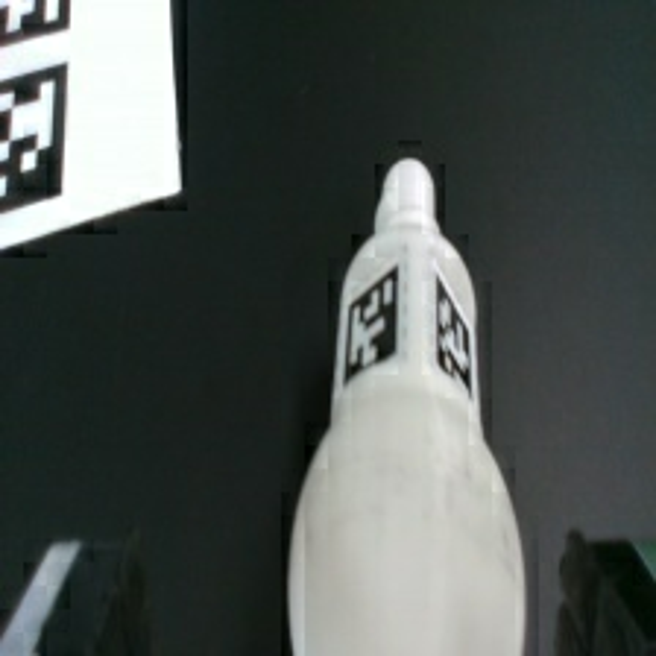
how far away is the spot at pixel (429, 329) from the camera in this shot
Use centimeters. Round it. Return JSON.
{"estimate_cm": 13}
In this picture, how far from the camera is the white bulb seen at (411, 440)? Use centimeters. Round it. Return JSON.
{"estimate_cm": 11}
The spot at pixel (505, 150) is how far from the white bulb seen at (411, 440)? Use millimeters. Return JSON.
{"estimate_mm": 135}
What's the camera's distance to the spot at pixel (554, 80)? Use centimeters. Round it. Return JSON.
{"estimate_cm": 22}
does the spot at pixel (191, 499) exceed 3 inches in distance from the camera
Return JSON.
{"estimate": true}
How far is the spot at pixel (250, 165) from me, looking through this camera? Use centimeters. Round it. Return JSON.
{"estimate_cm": 21}
